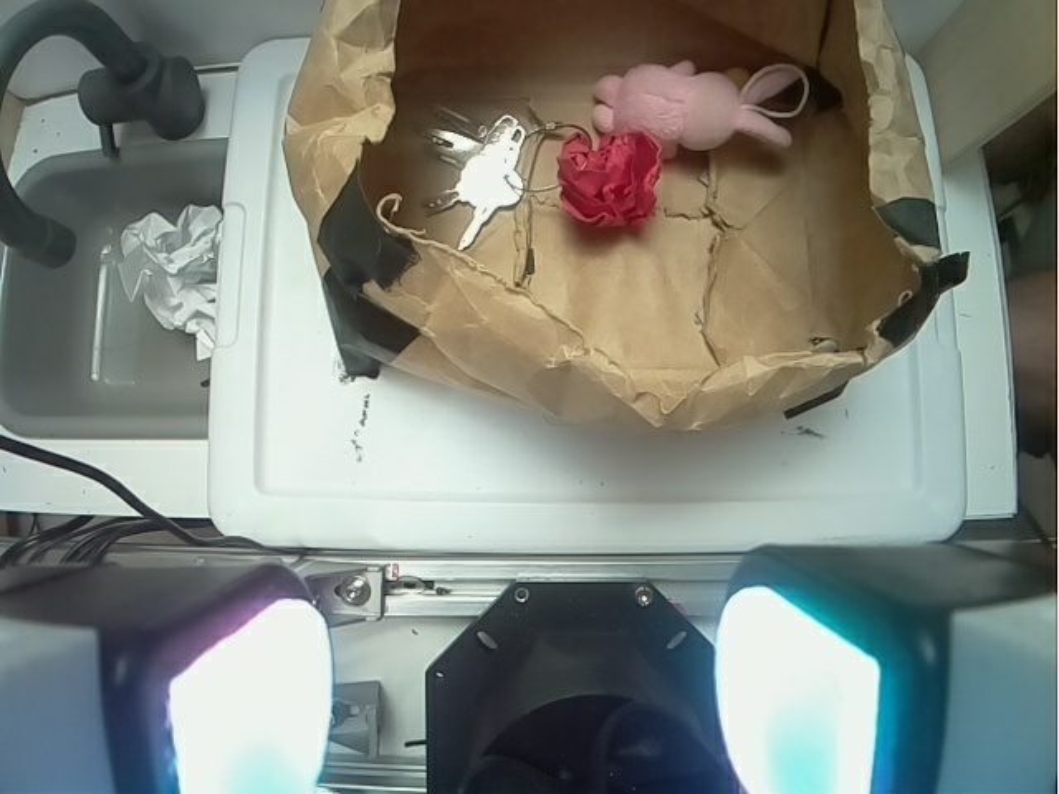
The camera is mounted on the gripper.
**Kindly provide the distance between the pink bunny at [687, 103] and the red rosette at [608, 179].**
Approximately 6.0 centimeters

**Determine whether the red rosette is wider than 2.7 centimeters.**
Yep

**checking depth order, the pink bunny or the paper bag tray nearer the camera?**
The paper bag tray

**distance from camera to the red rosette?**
Approximately 26.4 centimeters

